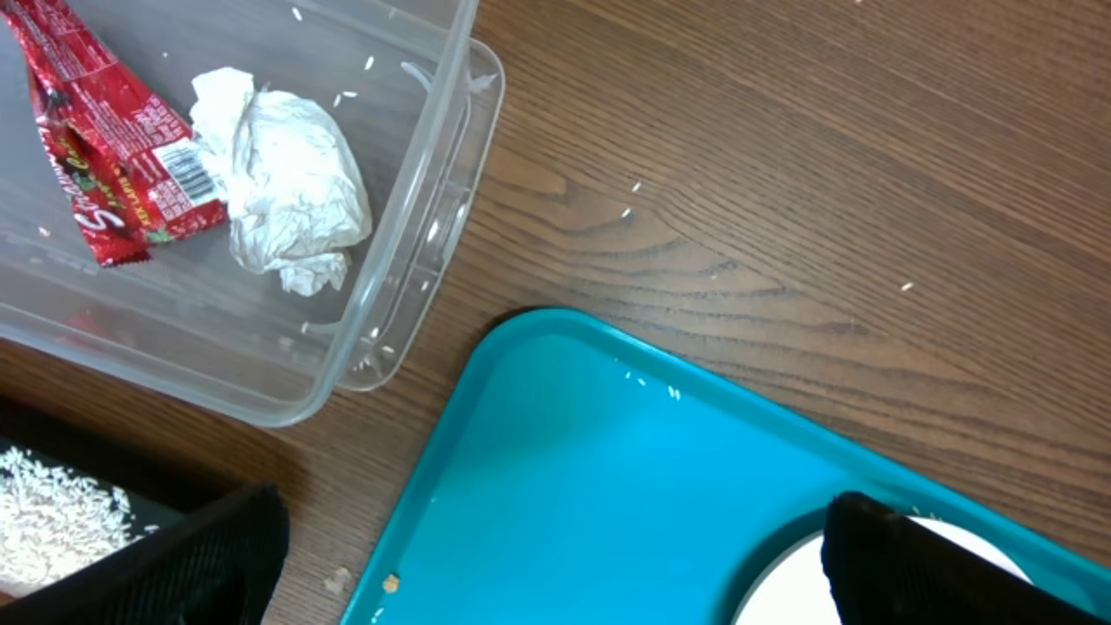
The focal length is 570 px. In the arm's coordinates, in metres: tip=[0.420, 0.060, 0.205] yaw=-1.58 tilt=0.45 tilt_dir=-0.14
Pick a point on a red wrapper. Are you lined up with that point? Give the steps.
Red wrapper: at (117, 139)
Going straight down, the gripper lands at: (530, 372)
Gap right in the image: about -0.179 m
Gap up in the image: about 0.104 m
Image right, in the arm's axes = (cos(yaw), sin(yaw)) = (cos(-1.58), sin(-1.58)) = (-0.009, -1.000)
Image up, in the arm's axes = (-sin(yaw), cos(yaw)) = (1.000, -0.009)
Move = gap right * image right + gap up * image up = -0.179 * (-0.009, -1.000) + 0.104 * (1.000, -0.009) = (0.106, 0.178) m
Target = tip + move = (0.420, 0.060) + (0.106, 0.178) = (0.526, 0.238) m
Distance to move = sqrt(0.106^2 + 0.178^2) = 0.207 m
Lined up (within 0.02 m)? 0.207 >= 0.02, so no
